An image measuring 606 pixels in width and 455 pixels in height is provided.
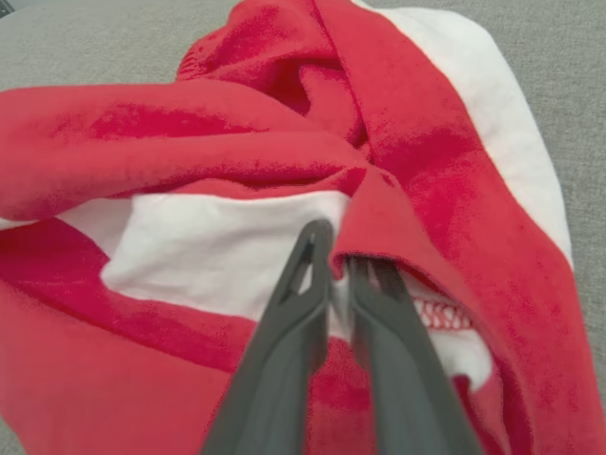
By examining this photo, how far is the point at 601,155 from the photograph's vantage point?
0.553ft

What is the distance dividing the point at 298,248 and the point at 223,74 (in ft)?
0.368

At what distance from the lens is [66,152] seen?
134 millimetres

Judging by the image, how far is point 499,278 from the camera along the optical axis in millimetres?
136

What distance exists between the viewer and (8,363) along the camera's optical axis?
0.474 ft

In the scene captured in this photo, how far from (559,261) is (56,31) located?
1.343 feet

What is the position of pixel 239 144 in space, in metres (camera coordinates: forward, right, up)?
(0.124, -0.017, 0.022)

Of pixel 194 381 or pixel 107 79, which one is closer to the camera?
pixel 194 381

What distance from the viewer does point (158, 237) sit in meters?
0.128

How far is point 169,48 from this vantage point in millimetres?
305

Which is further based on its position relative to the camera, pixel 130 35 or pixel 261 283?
pixel 130 35

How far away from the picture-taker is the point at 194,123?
0.444ft

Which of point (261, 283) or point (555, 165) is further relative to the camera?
point (555, 165)

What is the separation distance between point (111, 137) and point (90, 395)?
2.80 inches

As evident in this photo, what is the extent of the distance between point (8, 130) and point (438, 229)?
131mm

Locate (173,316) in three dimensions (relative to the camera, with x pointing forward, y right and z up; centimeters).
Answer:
(13.6, -3.6, -2.5)

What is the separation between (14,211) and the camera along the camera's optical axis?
0.141 m
